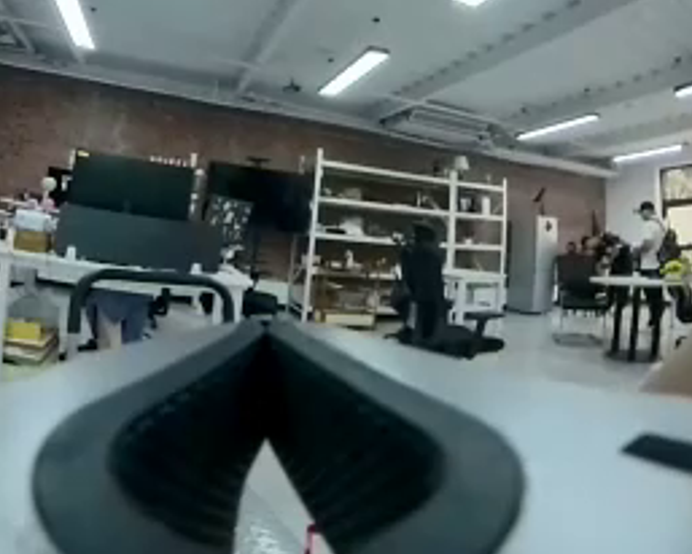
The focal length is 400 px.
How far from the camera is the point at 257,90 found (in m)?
4.205

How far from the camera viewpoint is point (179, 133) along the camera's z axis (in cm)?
399.3

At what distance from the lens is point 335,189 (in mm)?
4657

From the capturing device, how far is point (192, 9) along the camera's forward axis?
273.8cm

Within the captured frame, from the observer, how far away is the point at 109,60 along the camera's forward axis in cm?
345.5

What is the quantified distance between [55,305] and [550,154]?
17.948 ft

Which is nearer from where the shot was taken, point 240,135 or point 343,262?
point 240,135

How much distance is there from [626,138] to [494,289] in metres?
2.625

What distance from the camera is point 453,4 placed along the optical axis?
259.1cm

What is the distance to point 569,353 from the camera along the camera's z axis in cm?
400.7

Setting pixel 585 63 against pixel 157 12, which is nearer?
pixel 157 12

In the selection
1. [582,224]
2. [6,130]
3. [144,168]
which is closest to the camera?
[144,168]

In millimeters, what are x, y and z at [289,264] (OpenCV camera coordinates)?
(-669, -130, 4952)

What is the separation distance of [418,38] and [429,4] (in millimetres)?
641

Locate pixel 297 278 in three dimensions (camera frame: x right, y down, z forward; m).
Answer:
(-0.569, 0.027, 4.955)

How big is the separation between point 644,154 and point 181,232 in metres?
5.727

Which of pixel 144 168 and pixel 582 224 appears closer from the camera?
pixel 144 168

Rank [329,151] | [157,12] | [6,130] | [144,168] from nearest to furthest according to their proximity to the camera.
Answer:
[144,168] → [157,12] → [6,130] → [329,151]

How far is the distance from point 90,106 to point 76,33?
123.5cm

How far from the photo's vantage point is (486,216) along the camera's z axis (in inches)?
197.36

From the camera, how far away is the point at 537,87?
4.209m

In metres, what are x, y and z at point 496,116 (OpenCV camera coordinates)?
(1.944, -1.869, 4.746)

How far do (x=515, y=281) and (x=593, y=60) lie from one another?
293.9 centimetres
